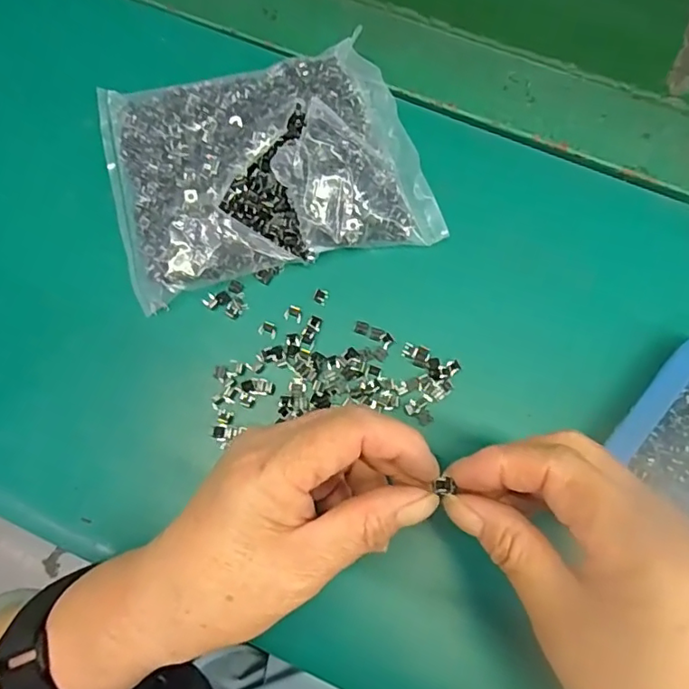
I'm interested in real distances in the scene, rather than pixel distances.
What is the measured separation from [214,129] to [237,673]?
36.5cm

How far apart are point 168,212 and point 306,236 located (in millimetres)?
77

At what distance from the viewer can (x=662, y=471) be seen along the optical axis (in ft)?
0.90

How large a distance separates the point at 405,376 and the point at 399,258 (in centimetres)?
6.6

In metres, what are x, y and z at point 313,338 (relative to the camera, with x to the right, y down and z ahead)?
(-0.017, -0.003, 0.297)

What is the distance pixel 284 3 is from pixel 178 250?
0.18m

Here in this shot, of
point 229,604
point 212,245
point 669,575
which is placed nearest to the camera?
point 669,575

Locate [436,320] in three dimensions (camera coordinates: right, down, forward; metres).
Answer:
(0.050, -0.013, 0.308)

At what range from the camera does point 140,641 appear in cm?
20.3

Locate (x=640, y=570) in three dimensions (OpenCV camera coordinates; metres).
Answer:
(0.090, 0.068, 0.170)

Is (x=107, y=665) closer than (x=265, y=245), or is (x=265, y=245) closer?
(x=107, y=665)

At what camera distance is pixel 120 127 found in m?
0.32

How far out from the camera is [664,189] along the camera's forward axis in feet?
1.02

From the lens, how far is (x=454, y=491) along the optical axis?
21.4 cm

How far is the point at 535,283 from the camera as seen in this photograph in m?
0.31

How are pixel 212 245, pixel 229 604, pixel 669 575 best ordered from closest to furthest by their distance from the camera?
pixel 669 575
pixel 229 604
pixel 212 245

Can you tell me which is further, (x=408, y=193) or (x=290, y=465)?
(x=408, y=193)

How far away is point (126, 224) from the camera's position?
309 millimetres

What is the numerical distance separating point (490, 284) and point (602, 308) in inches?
2.40

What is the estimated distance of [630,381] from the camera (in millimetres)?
295

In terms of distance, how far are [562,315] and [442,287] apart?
0.221 feet

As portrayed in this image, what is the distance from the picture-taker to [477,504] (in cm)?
20.9

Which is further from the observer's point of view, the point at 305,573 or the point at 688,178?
the point at 688,178
